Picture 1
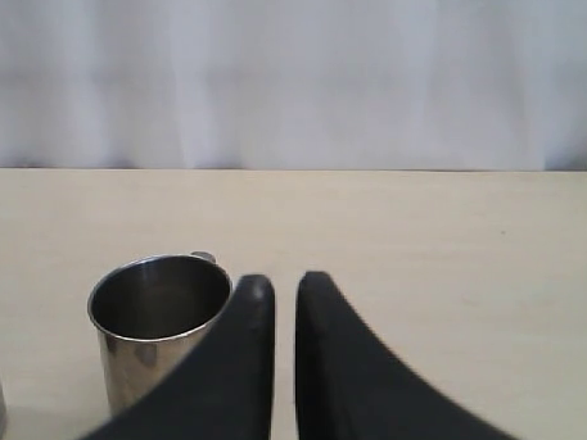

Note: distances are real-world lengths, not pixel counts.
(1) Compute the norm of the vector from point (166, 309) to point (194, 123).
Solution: approximately 36.7 centimetres
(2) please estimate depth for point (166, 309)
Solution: approximately 41.6 centimetres
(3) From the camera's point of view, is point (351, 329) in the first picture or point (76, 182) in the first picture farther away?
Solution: point (76, 182) in the first picture
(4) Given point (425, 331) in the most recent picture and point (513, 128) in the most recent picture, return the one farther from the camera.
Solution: point (513, 128) in the most recent picture
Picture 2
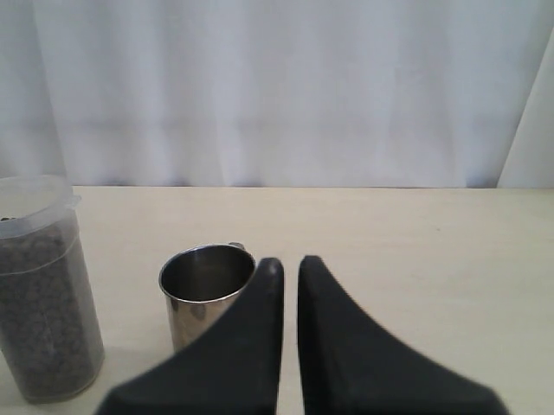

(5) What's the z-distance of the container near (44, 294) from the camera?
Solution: approximately 31.6 centimetres
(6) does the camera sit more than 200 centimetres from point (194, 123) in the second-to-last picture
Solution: no
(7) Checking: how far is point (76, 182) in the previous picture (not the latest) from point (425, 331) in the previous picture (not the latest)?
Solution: approximately 43.9 centimetres
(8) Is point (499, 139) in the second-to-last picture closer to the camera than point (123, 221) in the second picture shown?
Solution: no
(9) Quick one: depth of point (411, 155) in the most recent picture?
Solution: approximately 73.6 centimetres
